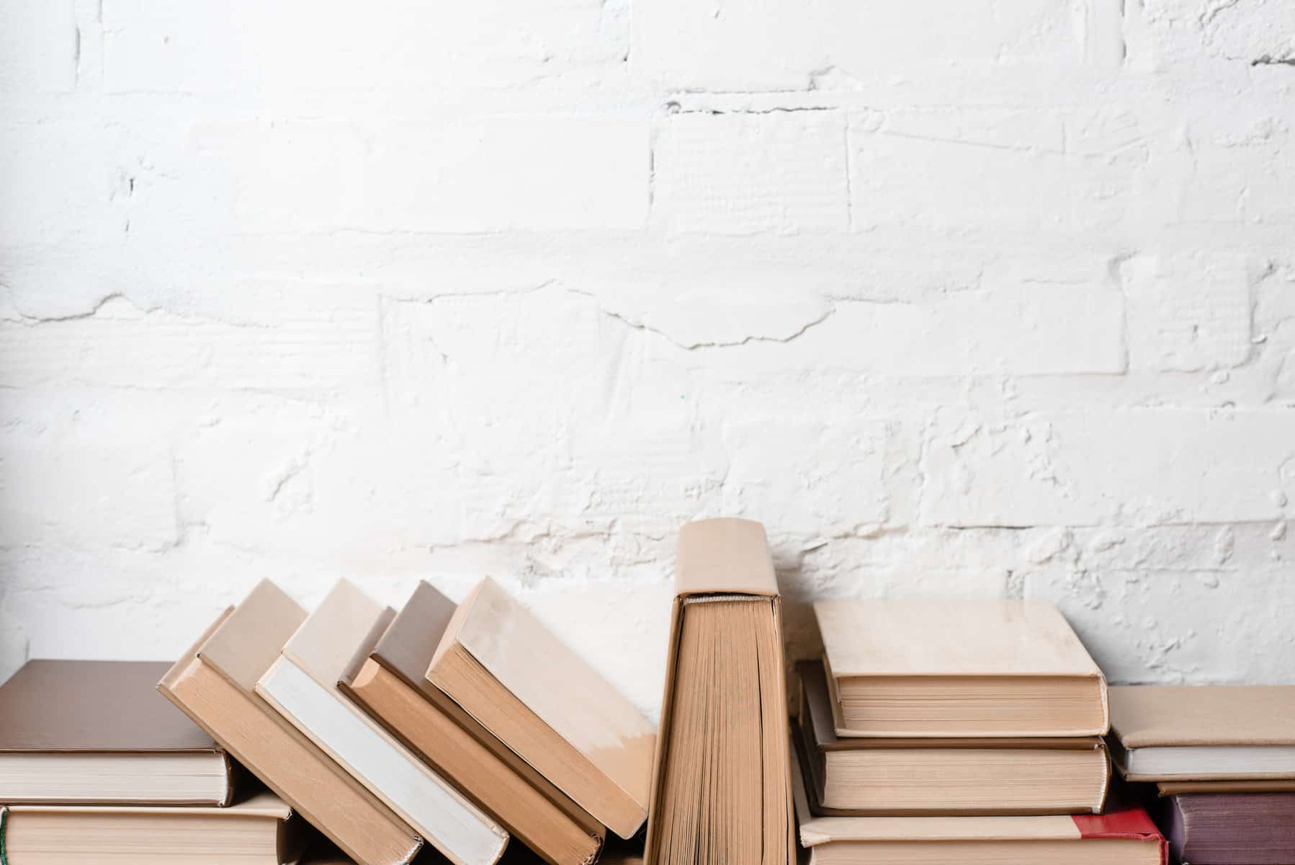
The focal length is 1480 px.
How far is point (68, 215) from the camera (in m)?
0.80
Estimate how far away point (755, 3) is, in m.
0.79
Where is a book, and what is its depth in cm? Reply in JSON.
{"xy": [942, 768], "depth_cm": 69.4}
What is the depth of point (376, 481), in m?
0.81
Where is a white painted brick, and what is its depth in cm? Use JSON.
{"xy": [418, 175], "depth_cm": 79.3}
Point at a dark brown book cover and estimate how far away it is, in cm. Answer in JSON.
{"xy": [412, 668], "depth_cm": 67.4}
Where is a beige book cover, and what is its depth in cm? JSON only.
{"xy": [960, 671], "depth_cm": 69.4}
